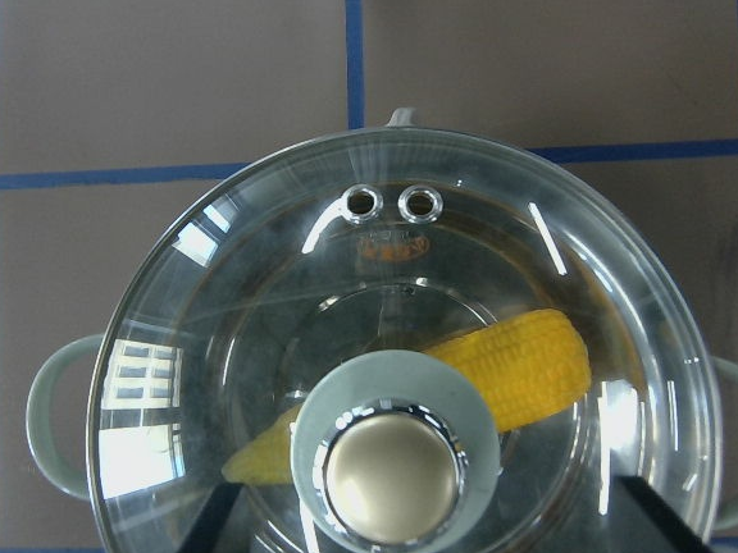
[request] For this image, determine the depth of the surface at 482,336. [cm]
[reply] 27.9 centimetres
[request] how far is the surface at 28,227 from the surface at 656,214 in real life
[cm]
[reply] 39.1 centimetres
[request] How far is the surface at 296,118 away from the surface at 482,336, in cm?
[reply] 18.4 centimetres
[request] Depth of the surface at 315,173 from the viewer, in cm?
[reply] 24.5 centimetres
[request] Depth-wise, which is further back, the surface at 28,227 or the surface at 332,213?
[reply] the surface at 28,227
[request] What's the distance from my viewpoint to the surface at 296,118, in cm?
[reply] 37.0 centimetres
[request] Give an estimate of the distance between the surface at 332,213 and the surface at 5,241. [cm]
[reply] 24.8 centimetres
